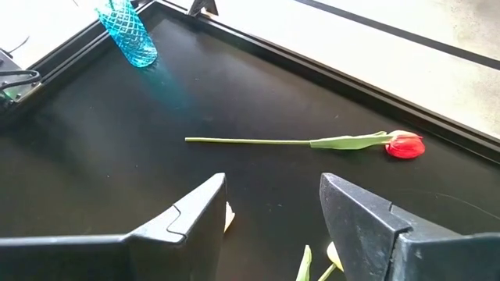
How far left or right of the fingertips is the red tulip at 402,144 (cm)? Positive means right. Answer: 18.3
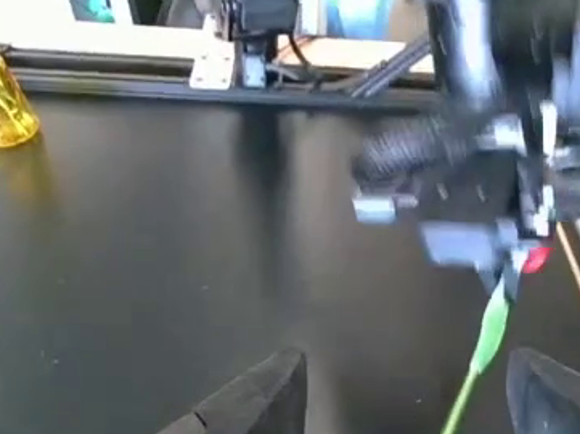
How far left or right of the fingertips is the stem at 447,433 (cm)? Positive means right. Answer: 5.6
